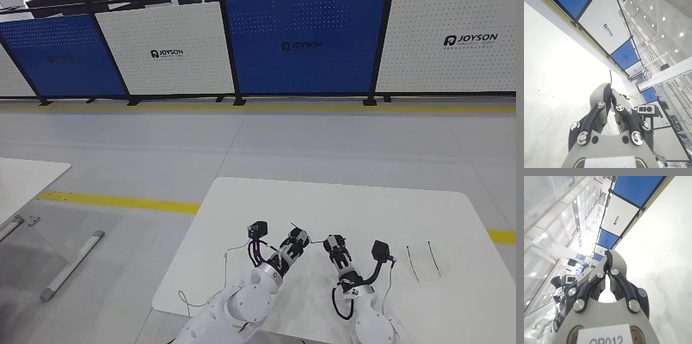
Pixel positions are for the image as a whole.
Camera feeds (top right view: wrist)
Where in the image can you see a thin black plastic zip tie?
[611,80]

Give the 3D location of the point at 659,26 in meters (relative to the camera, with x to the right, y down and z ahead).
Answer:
(3.186, -3.582, 4.520)

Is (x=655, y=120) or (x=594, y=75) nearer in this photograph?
(x=594, y=75)

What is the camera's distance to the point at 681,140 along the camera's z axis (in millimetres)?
662

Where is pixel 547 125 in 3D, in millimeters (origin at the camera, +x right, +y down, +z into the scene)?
(-121, 82, 139)

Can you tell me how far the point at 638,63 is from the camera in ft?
10.59

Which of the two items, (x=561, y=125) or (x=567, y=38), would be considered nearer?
(x=561, y=125)

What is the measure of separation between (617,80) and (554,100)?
1.653 ft

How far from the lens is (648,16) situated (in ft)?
16.57

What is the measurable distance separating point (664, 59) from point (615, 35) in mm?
4084

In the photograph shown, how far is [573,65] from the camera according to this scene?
0.28 m

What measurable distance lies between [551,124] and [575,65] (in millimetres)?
212

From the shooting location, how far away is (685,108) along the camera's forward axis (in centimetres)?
400.5

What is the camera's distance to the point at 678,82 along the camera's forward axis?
175.81 inches

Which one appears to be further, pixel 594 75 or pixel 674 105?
pixel 674 105

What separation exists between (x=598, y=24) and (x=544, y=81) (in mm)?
2253

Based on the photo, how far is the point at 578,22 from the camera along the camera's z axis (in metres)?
1.80

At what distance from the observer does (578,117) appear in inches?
7.76
